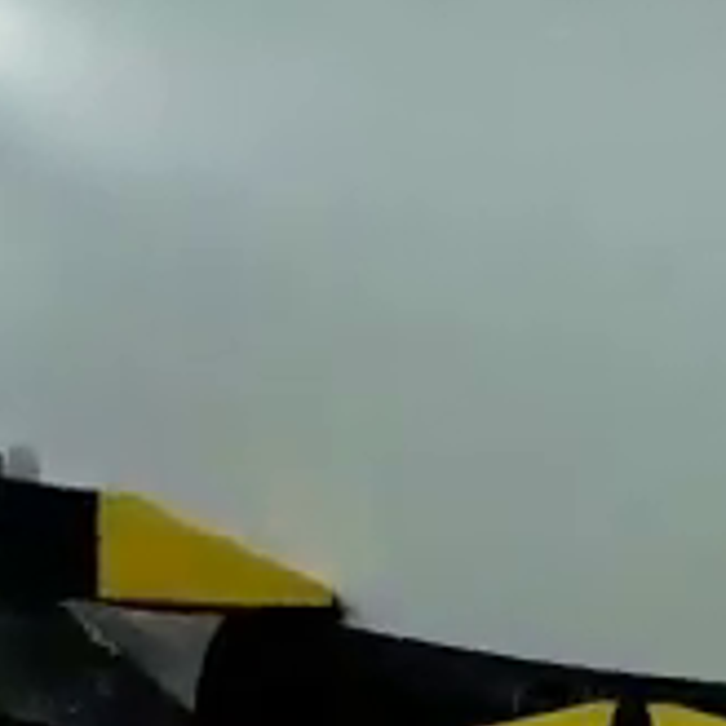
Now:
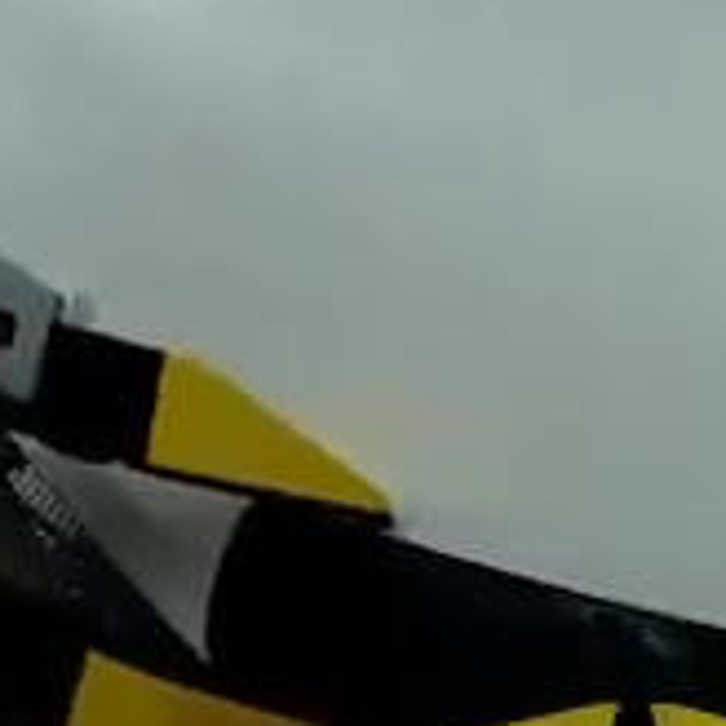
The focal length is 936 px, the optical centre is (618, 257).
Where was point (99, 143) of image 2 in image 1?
[47, 284]
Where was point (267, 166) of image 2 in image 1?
[189, 281]
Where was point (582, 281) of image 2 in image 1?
[475, 348]
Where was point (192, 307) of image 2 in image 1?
[147, 431]
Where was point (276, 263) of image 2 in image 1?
[210, 376]
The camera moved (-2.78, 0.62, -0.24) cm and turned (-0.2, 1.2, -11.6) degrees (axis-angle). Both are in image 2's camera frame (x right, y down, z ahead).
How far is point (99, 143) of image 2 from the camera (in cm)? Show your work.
Same point in image 1: (47, 284)
Lens distortion: too large to triangulate
Depth by eye ≈ 28.9 cm
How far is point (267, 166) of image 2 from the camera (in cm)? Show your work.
Same point in image 1: (189, 281)
Lens distortion: too large to triangulate
Depth by eye ≈ 24.1 cm
